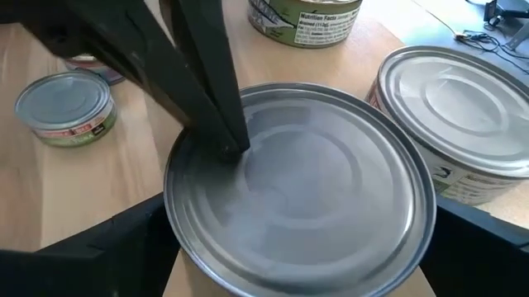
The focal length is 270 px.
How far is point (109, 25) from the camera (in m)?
0.078
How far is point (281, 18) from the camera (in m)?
0.180
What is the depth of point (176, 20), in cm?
8.9
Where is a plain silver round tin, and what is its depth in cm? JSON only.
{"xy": [297, 186], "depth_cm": 9.0}
